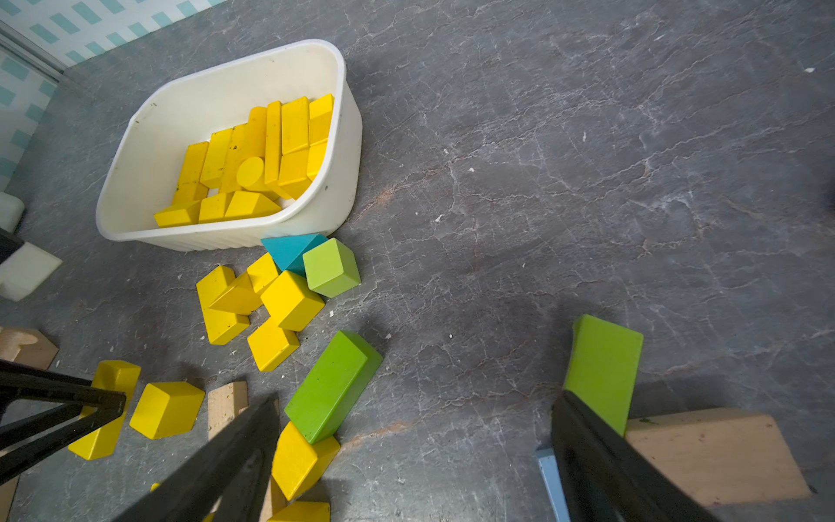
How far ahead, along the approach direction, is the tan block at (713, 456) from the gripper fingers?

1.7 centimetres

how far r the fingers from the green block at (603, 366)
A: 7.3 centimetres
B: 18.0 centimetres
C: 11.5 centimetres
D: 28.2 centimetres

C: 11.5 centimetres

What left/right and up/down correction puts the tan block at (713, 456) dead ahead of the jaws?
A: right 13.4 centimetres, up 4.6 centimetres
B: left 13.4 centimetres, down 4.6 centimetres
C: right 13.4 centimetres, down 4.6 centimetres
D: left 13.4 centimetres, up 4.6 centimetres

C: right 13.4 centimetres, down 4.6 centimetres

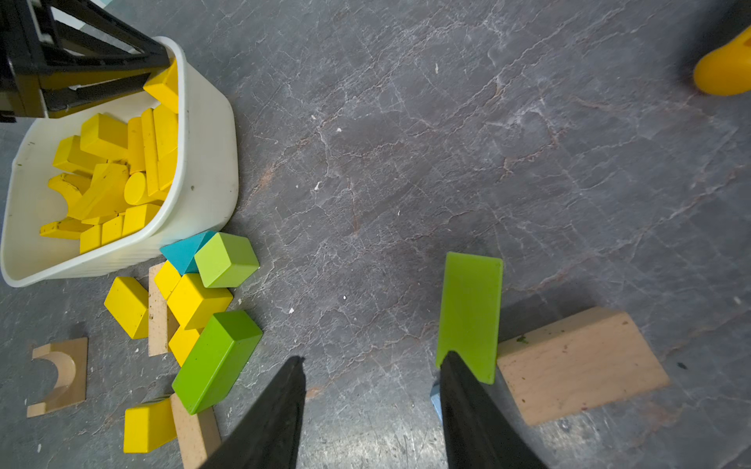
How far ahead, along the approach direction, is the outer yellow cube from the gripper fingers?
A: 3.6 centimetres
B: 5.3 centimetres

B: 5.3 centimetres

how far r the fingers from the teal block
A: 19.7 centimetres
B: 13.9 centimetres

A: 19.7 centimetres

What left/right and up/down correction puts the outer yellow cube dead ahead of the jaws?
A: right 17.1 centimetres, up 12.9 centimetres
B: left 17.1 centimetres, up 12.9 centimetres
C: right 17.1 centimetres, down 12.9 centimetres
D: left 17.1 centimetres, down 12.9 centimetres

D: left 17.1 centimetres, down 12.9 centimetres

